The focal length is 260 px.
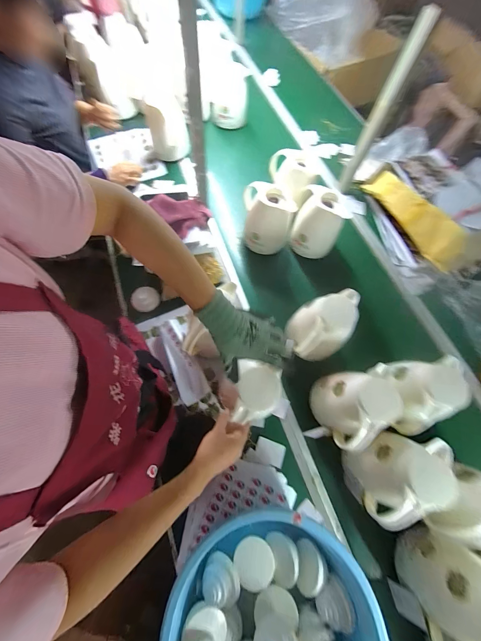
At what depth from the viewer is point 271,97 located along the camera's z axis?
1206 mm

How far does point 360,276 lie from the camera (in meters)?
0.968

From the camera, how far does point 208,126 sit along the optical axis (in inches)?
45.10

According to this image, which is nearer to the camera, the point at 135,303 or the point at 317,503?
the point at 317,503

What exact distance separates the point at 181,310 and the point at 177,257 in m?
0.444

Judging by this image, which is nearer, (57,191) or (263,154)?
(57,191)

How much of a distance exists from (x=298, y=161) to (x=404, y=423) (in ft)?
2.571

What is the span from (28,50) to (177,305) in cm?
88.5

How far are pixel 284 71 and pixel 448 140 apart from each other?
3.900 feet

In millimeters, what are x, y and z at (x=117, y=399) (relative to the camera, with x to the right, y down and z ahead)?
(-163, 101, 345)

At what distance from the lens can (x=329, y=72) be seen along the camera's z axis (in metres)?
1.371

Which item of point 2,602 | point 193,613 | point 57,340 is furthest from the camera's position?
point 193,613

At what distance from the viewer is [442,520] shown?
55.5cm

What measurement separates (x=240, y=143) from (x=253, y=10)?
108.9cm

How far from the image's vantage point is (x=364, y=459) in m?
0.587

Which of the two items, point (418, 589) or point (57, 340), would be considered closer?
point (57, 340)

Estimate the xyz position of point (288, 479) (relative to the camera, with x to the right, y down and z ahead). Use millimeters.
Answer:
(115, 382, 670)

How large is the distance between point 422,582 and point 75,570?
642 millimetres

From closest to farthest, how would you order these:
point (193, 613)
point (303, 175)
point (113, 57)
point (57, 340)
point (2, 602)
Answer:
point (57, 340)
point (2, 602)
point (193, 613)
point (303, 175)
point (113, 57)

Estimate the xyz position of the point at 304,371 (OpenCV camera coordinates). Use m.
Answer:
(0.189, 0.146, 0.796)

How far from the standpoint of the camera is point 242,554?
0.592 meters

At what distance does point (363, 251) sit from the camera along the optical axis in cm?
93.9

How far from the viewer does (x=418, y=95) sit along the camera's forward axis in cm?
182.7
